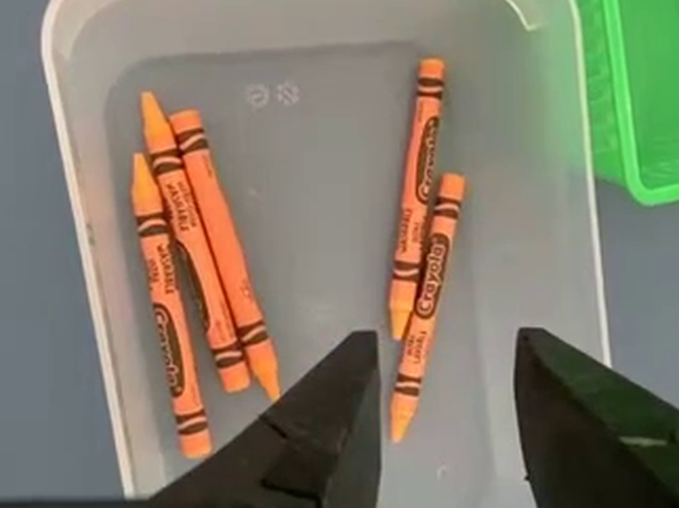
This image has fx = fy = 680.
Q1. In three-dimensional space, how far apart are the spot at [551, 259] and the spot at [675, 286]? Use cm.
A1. Just about 10.1 centimeters.

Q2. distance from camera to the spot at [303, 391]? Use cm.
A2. It's roughly 8.2 centimeters from the lens.

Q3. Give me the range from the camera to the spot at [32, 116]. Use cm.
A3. Roughly 19.8 centimeters from the viewpoint.

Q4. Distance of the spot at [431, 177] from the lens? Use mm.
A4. 230 millimeters or so.

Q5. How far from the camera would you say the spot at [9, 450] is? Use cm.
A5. Roughly 20.0 centimeters from the viewpoint.

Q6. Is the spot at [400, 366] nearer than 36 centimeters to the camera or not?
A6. yes

